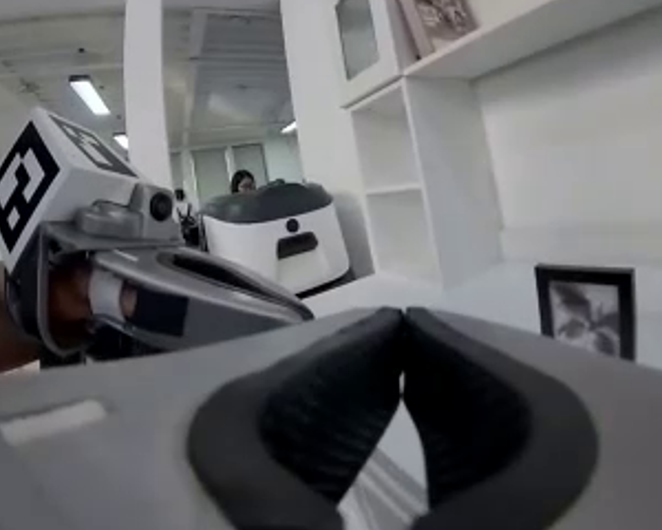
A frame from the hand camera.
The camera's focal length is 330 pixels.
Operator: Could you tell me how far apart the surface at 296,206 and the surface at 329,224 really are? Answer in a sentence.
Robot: I get 16.4 cm.
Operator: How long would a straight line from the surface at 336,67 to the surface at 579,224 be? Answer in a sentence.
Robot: I'd say 80.5 cm.
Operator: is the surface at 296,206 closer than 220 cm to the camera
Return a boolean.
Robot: true
